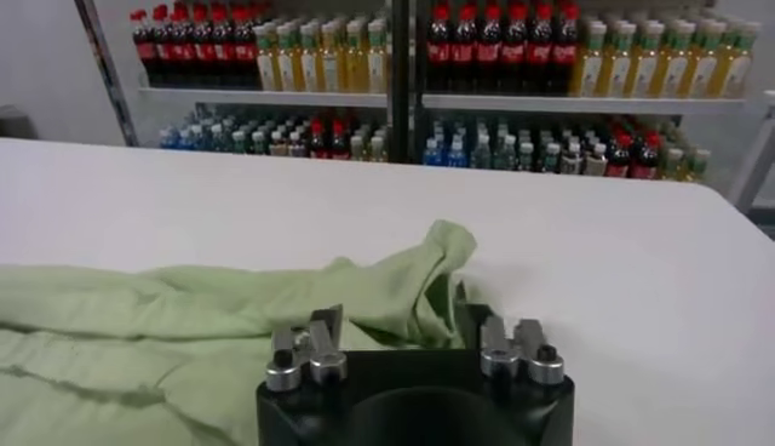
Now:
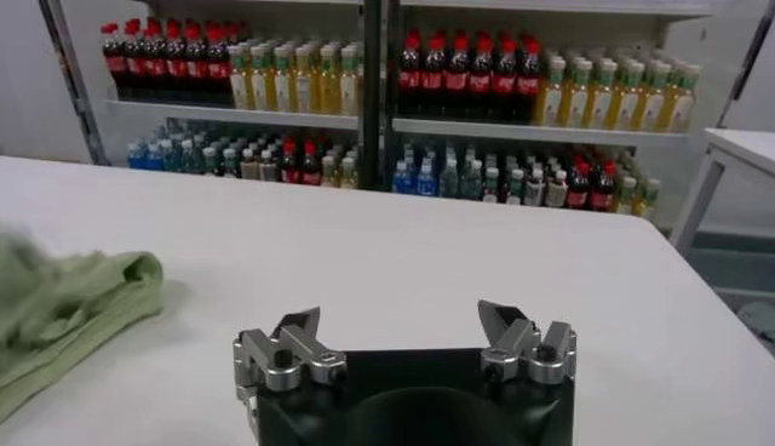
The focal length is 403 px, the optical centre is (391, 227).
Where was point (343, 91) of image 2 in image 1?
[370, 68]
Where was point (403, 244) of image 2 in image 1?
[446, 216]
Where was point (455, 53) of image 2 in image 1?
[487, 23]
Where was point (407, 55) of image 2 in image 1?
[436, 27]
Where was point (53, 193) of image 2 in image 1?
[95, 174]
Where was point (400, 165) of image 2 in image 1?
[430, 143]
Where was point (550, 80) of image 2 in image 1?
[589, 47]
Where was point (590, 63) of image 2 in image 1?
[633, 26]
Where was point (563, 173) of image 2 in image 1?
[602, 147]
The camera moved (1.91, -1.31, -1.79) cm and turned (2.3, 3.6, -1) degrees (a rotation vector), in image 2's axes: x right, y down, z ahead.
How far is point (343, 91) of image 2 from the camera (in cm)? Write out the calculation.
In image 1: (370, 68)
Lens distortion: small
Corrected for the turn = (370, 68) rotated by (-2.3, -3.6, 1) degrees = (348, 85)
Shift in y = 85 - 91 = -6 px, too small to triangulate
Estimated depth ≈ 126.1 cm
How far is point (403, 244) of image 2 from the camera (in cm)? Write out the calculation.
In image 1: (446, 216)
Lens distortion: small
Corrected for the turn = (446, 216) rotated by (-2.3, -3.6, 1) degrees = (420, 233)
Shift in x = 420 - 403 = 17 px
Pixels from centre = 420 - 391 = 29 px
Depth = (focal length * move right - pixels from centre * move ahead) / shift = (403 * 1.91 - 29 * (-1.79)) / 17 = (769.73 - (-51.91)) / 17 = 821.64 / 17 = 48.3 cm
